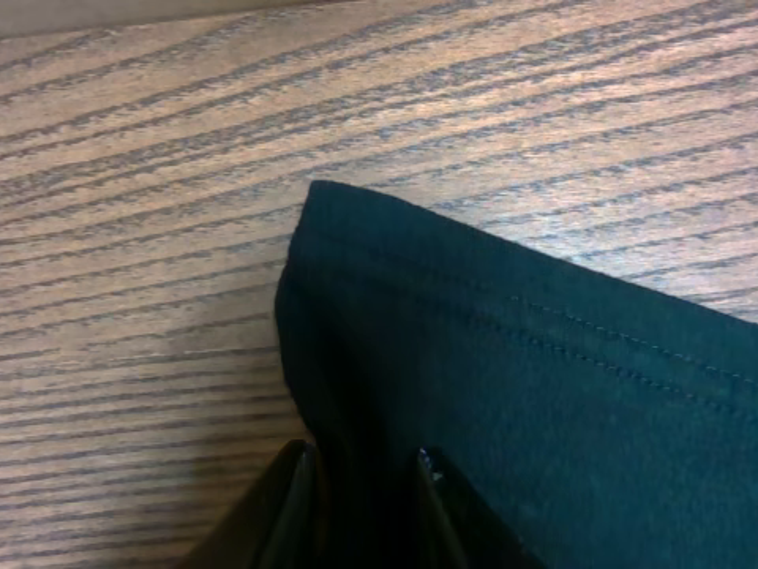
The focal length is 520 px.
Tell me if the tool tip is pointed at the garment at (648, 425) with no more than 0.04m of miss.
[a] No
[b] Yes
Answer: [a]
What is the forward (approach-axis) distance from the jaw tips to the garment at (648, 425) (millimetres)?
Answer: 6mm
